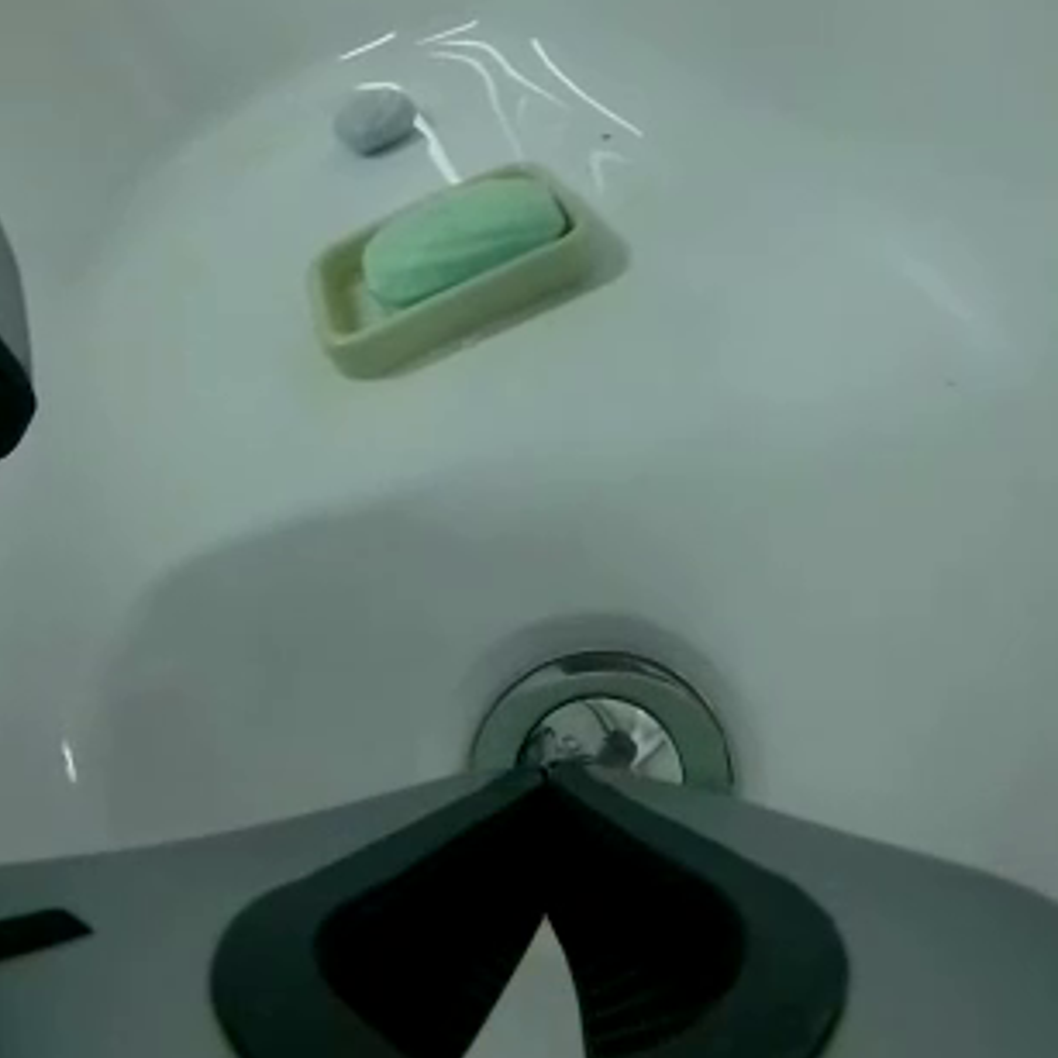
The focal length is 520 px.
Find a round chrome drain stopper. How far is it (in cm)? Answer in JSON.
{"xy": [611, 711], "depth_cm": 14.3}
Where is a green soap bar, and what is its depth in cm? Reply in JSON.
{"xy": [473, 229], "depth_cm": 20.1}
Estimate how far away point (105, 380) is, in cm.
27.5
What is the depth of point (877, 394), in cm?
16.5
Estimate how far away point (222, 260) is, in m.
0.296
